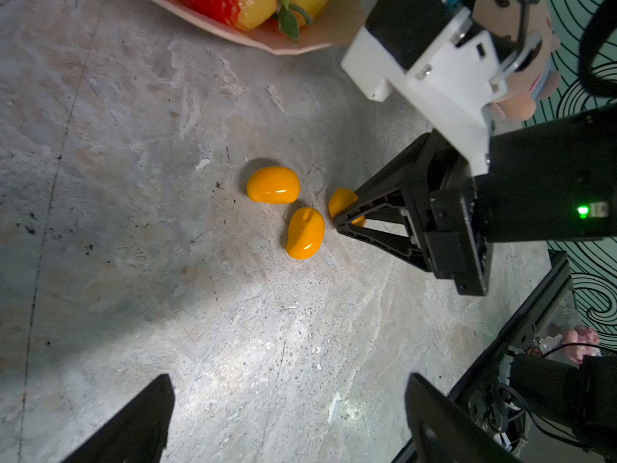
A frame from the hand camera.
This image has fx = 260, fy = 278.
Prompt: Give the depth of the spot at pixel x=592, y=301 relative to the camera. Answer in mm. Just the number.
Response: 519

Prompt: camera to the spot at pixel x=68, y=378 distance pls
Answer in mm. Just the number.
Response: 124

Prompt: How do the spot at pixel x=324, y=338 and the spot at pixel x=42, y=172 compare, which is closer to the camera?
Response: spot at pixel x=42, y=172

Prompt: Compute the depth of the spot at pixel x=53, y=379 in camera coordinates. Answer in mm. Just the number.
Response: 121

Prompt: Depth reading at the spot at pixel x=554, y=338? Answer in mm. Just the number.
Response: 445

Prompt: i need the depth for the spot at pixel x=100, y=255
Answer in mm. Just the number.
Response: 136

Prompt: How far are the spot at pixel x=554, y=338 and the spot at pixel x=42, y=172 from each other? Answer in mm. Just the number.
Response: 648

